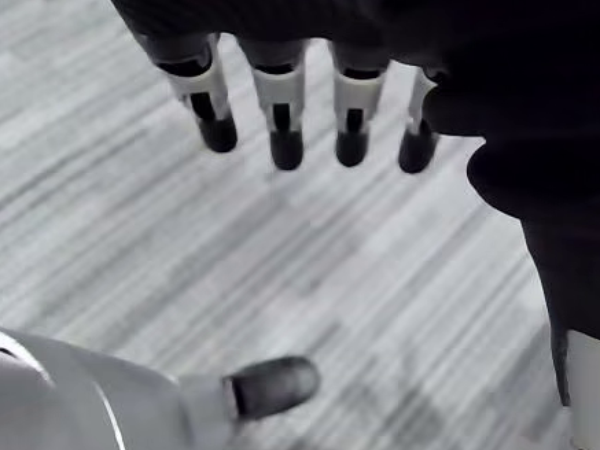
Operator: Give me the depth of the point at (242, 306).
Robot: 22.5 inches or so.
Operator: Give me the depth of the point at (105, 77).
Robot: 27.0 inches or so.
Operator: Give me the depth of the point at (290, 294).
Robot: 22.9 inches or so.
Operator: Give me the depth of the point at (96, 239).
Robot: 23.3 inches or so.
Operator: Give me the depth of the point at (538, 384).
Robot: 22.0 inches or so.
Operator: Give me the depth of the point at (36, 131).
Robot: 25.1 inches or so.
